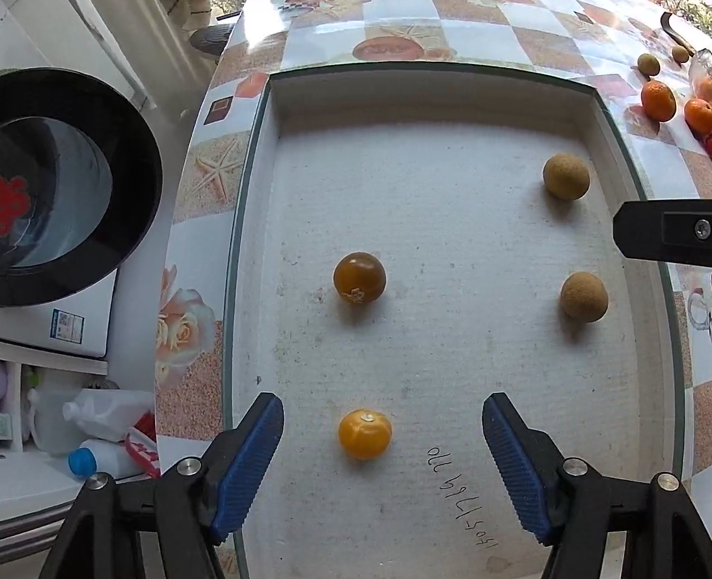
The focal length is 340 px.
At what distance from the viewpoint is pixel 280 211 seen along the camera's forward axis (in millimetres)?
181

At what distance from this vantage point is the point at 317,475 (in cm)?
14.2

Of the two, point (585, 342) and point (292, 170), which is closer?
point (585, 342)

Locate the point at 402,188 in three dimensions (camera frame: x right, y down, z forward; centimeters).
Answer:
(2.4, -5.4, 17.7)

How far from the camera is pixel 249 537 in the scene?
0.399 feet

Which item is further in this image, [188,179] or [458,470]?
[188,179]

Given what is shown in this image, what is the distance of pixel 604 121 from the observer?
0.498 ft

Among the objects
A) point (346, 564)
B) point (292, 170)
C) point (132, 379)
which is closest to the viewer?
point (346, 564)

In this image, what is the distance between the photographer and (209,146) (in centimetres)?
20.7

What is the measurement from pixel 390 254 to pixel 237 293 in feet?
0.244

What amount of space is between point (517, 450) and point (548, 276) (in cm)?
11.1

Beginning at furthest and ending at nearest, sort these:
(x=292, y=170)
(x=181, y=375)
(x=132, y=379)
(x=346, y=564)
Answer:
(x=132, y=379)
(x=292, y=170)
(x=181, y=375)
(x=346, y=564)

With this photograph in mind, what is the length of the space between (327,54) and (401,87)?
8.7 centimetres

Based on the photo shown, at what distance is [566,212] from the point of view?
16.6 cm

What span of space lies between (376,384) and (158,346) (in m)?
0.126

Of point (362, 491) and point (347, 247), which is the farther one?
point (347, 247)

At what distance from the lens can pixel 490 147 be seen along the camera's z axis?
0.181 meters

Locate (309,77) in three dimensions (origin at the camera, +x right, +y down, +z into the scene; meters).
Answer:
(-0.030, -0.126, 0.176)

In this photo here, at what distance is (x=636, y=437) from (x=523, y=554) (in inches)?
3.48

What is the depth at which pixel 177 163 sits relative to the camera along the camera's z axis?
91.6 cm

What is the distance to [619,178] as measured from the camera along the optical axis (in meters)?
0.149

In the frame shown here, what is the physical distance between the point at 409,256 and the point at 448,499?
0.118 meters

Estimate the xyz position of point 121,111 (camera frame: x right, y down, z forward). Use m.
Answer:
(-0.312, -0.235, 0.329)
